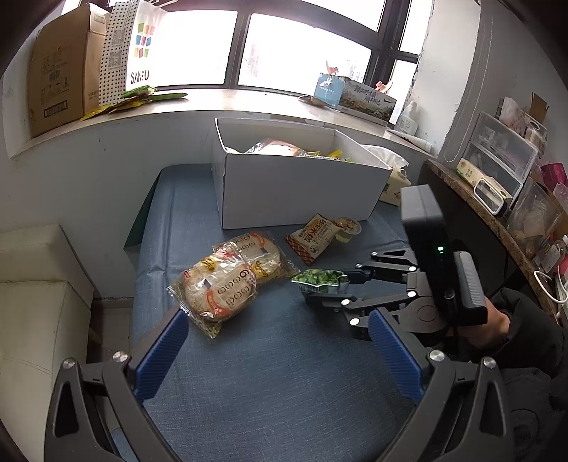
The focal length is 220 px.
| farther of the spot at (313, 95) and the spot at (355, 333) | The spot at (313, 95). |
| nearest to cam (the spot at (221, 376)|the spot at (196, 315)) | The spot at (221, 376). |
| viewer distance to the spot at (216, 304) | 20.9 cm. |
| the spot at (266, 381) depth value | 18.5 cm. |
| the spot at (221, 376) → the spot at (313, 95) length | 112.5 cm. |
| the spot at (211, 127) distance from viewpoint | 41.1 cm. |
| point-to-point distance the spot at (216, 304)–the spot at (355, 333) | 13.6 cm. |
